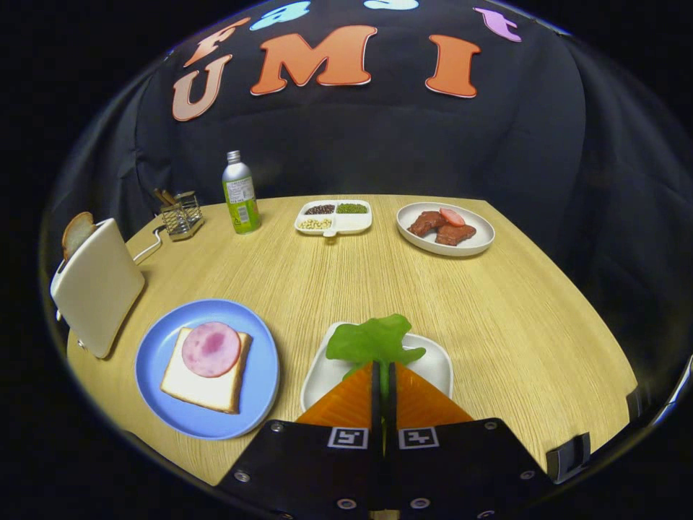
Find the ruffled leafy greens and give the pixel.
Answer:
(375, 341)

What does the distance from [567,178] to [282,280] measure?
904mm

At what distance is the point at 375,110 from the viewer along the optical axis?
538 mm

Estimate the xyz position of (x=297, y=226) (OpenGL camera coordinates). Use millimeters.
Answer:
(-101, 78, -474)

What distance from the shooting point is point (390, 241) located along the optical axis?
0.43 m

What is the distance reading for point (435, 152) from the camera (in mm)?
598

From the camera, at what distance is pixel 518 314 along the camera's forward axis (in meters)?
0.24

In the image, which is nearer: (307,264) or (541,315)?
(541,315)

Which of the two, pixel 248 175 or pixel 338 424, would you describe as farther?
pixel 248 175

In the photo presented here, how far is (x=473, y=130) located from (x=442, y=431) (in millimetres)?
774

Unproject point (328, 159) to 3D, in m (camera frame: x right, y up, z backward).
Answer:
(-0.064, 0.345, -0.657)

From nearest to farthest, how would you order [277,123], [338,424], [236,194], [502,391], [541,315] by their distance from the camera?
[338,424] → [502,391] → [541,315] → [236,194] → [277,123]

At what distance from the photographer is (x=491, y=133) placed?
517 mm

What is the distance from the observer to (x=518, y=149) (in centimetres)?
51.3

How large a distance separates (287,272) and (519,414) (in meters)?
0.37

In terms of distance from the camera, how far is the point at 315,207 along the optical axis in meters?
0.56

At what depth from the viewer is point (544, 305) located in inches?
9.73

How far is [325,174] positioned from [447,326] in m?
0.62
